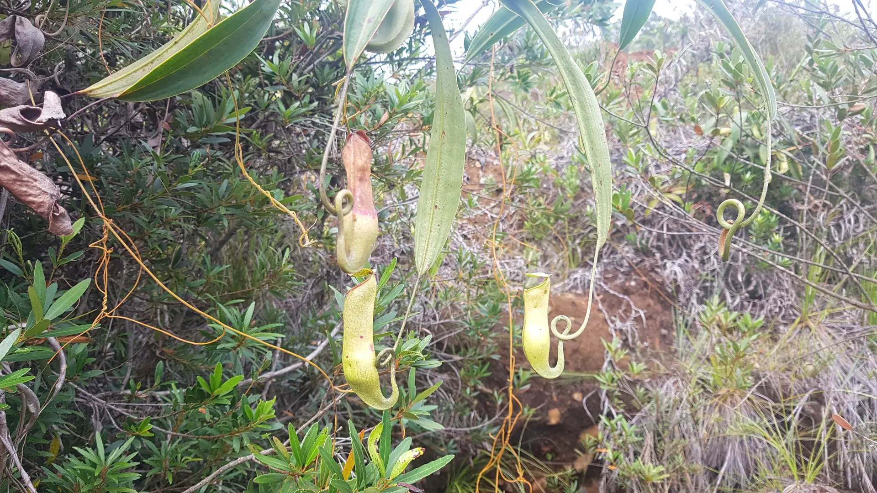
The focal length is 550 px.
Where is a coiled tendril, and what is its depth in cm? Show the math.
Pixel: (742, 209)
Edge pixels: (719, 253), (768, 121)
Apparent size = √((768 - 719)² + (253 - 121)²) = 141 px
Actual size ≈ 12.0 cm
Depth = focal length × actual size / apparent size = 550 × 12.0 / 141 = 46.8 cm
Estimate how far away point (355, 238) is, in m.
0.48
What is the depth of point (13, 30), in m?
0.64
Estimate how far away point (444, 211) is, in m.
0.51
